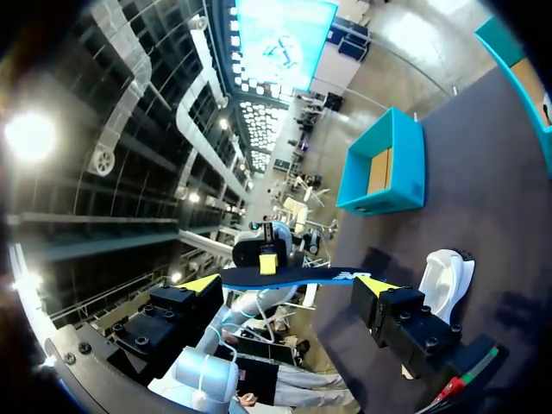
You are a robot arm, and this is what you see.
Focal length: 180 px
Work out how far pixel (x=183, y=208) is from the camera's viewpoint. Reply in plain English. Pixel (x=183, y=208) appears at a camera distance of 249.6 inches.
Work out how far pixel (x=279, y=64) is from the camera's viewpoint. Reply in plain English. Pixel (x=279, y=64) appears at a camera distance of 45.6 inches.
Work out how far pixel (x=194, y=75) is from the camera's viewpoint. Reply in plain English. Pixel (x=194, y=75) appears at a camera distance of 158.7 inches.
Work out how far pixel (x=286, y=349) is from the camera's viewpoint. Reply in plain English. Pixel (x=286, y=349) appears at a camera distance of 101.7 inches.
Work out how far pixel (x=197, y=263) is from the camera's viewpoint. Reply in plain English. Pixel (x=197, y=263) appears at a camera distance of 276.7 inches.
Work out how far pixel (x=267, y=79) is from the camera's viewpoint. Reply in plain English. Pixel (x=267, y=79) appears at a camera distance of 55.0 inches.
